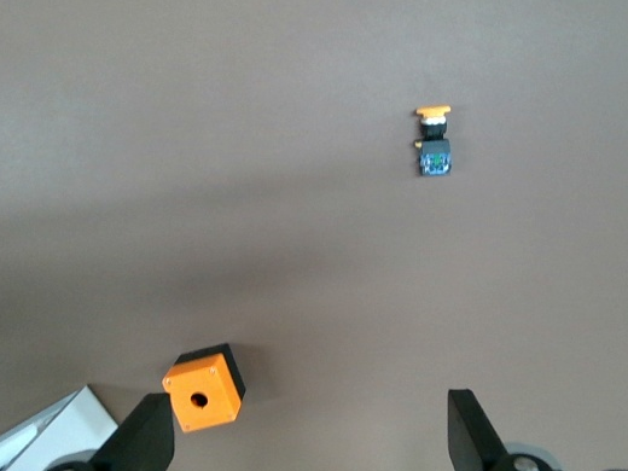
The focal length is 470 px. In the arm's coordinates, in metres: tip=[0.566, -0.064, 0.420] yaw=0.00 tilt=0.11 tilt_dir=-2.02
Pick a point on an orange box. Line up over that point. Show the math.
Orange box: at (205, 387)
Going straight down, the gripper lands at: (346, 202)
Error right in the picture: about -0.170 m
Error up in the picture: about -0.214 m
Picture right, in the arm's axes = (cos(yaw), sin(yaw)) = (cos(0.00), sin(0.00)) = (1.000, 0.000)
Picture up, in the arm's axes = (-sin(yaw), cos(yaw)) = (0.000, 1.000)
Move = error right * picture right + error up * picture up = -0.170 * (1.000, 0.000) + (-0.214) * (0.000, 1.000) = (-0.170, -0.214) m
New position = tip + move = (0.566, -0.064) + (-0.170, -0.214) = (0.396, -0.278) m
Length of the move = sqrt((-0.170)^2 + (-0.214)^2) = 0.273 m
Lined up already (within 0.02 m)? 0.273 >= 0.02, so no
